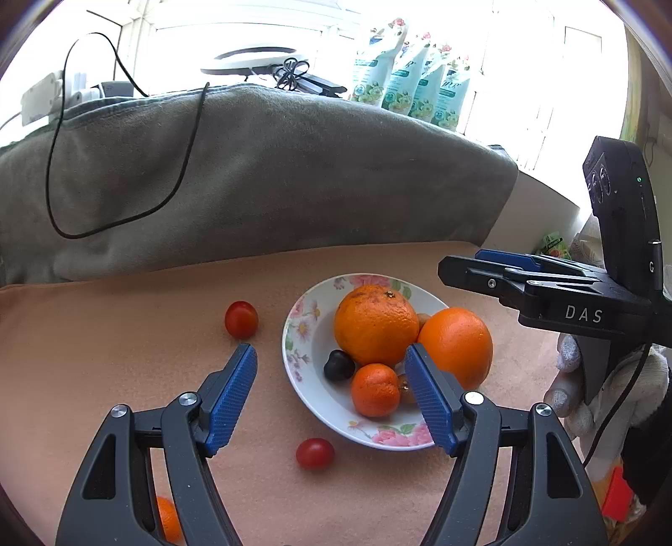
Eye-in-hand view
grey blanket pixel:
(273, 176)
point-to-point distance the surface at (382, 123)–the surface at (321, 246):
6.4 inches
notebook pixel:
Notebook not found
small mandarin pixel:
(376, 389)
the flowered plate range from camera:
6.8 inches
